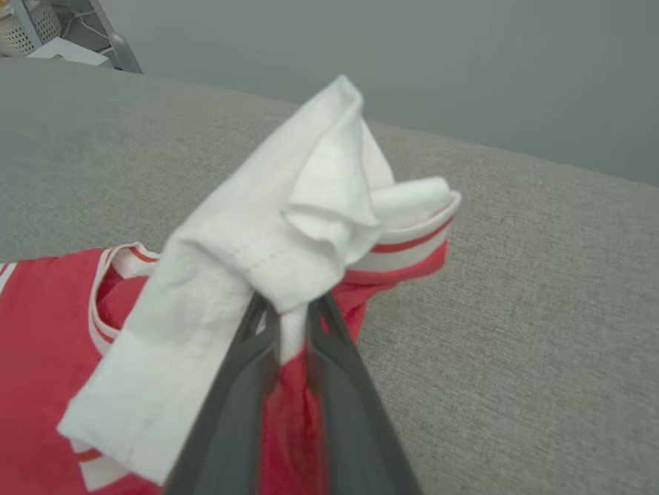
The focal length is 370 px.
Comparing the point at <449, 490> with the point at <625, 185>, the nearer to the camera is the point at <449, 490>.
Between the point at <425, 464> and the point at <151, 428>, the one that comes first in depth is the point at <151, 428>.
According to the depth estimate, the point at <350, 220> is 0.080 m from the camera.
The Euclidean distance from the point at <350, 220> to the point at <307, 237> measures 0.011 m.
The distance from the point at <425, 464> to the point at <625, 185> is 0.221 m.
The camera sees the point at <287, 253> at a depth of 0.084 m.
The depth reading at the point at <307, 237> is 0.084 m.
